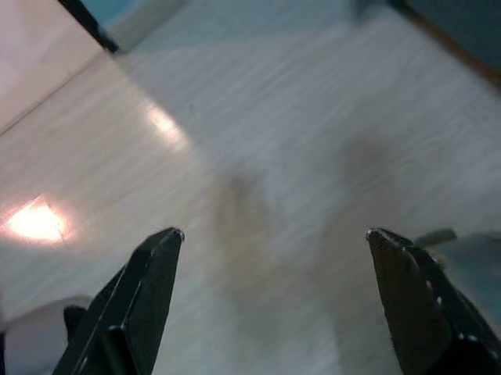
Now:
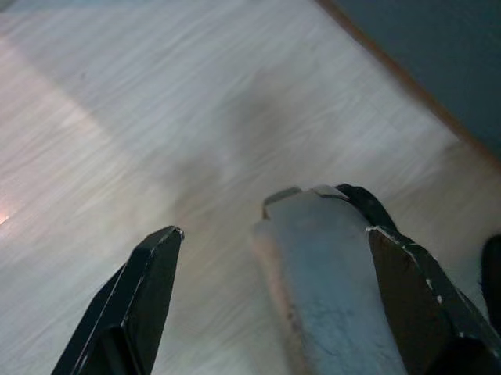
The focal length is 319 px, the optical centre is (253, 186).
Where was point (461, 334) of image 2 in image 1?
on the gripper
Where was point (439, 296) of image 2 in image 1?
on the gripper
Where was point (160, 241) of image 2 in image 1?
on the gripper
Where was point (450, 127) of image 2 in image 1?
out of view
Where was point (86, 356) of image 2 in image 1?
on the gripper
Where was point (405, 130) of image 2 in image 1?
out of view
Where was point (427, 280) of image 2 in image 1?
on the gripper
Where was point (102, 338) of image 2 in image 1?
on the gripper
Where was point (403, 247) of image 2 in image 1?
on the gripper
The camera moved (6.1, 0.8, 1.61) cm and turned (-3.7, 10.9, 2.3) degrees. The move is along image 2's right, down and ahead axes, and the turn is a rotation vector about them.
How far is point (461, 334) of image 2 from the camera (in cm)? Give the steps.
In image 1: it moves with the camera, so can't triangulate
Depth ≈ 6.3 cm
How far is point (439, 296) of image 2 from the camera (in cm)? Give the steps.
In image 1: it moves with the camera, so can't triangulate
Depth ≈ 7.0 cm
